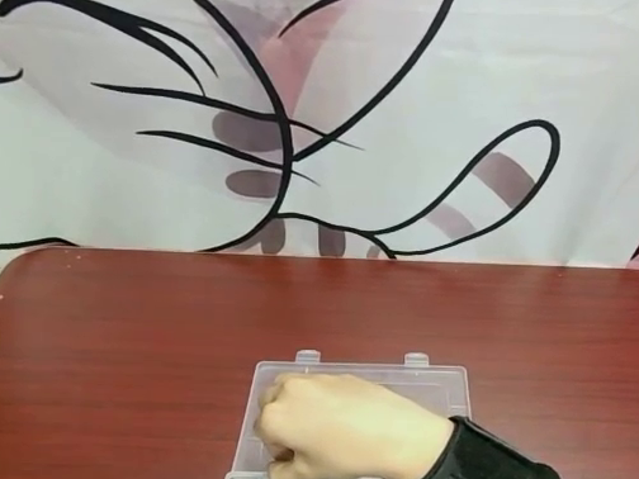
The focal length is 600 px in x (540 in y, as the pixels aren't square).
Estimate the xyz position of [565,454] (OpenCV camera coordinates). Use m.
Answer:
(0.209, 0.202, 0.472)

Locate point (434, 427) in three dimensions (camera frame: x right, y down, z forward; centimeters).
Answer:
(6.3, 11.5, 31.8)

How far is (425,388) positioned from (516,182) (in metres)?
0.244

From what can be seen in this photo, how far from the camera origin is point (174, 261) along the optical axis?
0.712 m

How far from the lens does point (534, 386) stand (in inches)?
21.19

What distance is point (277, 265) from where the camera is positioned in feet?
2.320

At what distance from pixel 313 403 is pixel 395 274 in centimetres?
36.8

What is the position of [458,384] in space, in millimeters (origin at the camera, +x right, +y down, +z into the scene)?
(128, 149, 536)

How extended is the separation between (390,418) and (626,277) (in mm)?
487

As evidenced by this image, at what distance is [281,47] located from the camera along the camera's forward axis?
1.743 feet

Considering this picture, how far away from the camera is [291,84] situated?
1.821 feet

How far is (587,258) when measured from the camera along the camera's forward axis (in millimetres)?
659

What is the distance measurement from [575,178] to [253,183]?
321 mm

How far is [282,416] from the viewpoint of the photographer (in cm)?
34.2

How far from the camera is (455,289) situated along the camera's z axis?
67.2 cm

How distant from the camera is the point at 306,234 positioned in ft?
2.220

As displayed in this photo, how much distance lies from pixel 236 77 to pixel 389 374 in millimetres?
318
